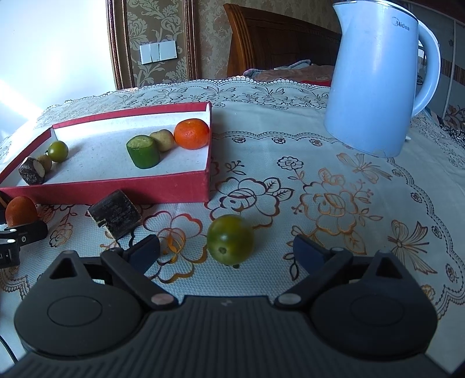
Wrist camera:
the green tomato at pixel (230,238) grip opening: 31mm
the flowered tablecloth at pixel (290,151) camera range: 256mm
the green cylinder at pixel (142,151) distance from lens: 217mm
